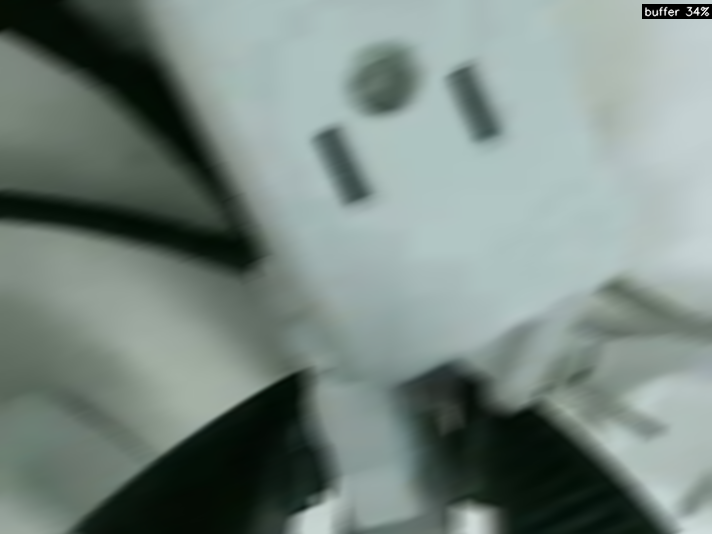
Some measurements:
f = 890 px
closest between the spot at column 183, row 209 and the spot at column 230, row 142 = spot at column 230, row 142
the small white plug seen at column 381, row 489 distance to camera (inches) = 4.7
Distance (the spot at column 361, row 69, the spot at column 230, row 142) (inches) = 0.6
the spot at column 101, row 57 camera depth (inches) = 4.3
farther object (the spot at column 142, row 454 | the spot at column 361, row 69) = spot at column 142, row 454
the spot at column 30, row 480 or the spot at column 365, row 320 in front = spot at column 365, row 320
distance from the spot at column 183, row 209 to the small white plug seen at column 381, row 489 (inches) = 1.8
